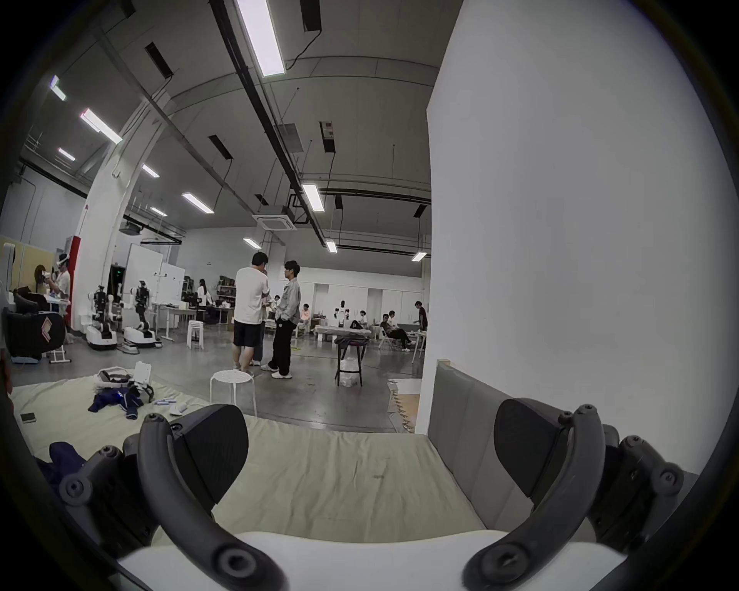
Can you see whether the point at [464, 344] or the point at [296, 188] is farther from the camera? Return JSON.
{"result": "point at [296, 188]"}
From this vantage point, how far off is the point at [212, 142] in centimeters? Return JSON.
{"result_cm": 416}
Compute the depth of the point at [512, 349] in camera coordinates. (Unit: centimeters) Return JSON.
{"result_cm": 54}
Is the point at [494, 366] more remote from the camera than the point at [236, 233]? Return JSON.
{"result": false}
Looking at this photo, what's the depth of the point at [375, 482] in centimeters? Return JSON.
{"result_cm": 57}
